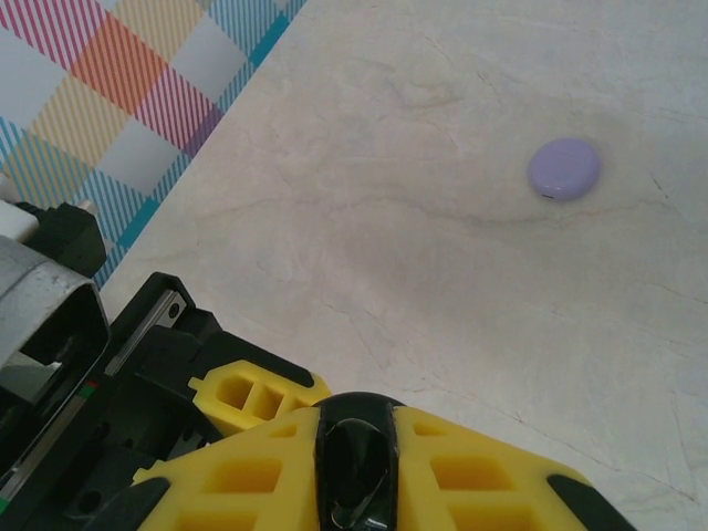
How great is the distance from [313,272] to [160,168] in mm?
367

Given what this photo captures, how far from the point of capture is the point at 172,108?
24.54 inches

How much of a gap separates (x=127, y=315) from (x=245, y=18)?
61.6 centimetres

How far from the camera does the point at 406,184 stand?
16.37 inches

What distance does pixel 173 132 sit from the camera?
641 mm

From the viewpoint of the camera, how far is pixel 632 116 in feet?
1.090

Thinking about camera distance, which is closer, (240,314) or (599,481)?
(599,481)

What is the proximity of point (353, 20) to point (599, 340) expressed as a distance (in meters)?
0.468

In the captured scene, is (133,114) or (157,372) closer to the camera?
(157,372)

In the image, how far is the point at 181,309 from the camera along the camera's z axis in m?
0.170

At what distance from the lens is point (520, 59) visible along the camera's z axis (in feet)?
1.315

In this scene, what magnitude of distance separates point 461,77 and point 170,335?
39.1 centimetres

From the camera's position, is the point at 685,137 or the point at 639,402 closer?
the point at 639,402

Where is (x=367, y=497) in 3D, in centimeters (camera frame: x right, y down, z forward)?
(0.4, 4.6, 8.7)

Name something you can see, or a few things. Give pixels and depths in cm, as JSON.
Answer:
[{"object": "tiny black earbud", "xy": [356, 448], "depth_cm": 8.7}]

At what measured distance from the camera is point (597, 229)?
31.7 cm

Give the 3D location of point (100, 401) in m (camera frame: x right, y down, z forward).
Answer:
(-0.075, 0.041, 0.131)

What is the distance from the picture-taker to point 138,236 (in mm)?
615
